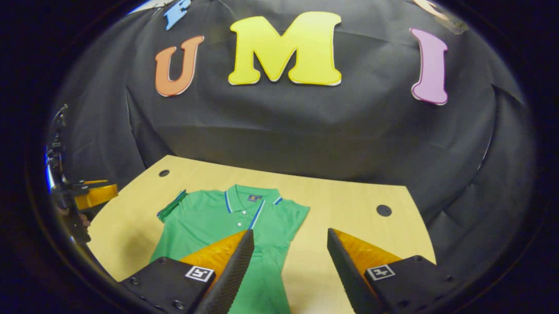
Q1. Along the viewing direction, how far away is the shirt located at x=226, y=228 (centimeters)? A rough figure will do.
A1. 37cm

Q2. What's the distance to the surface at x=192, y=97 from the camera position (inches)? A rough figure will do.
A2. 21in

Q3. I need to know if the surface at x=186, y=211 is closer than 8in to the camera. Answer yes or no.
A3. no

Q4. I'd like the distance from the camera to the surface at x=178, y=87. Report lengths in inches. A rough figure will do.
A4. 20in

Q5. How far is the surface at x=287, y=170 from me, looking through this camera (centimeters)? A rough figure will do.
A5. 60cm

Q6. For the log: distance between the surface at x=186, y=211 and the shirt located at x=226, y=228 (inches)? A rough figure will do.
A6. 6in

